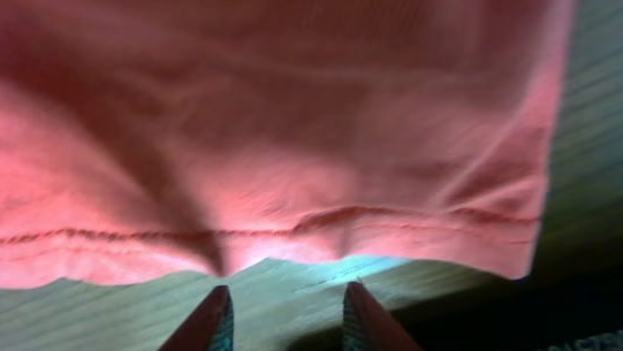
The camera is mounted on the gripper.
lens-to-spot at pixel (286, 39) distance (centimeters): 5
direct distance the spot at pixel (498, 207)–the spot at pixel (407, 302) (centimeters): 6
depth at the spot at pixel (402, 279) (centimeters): 13
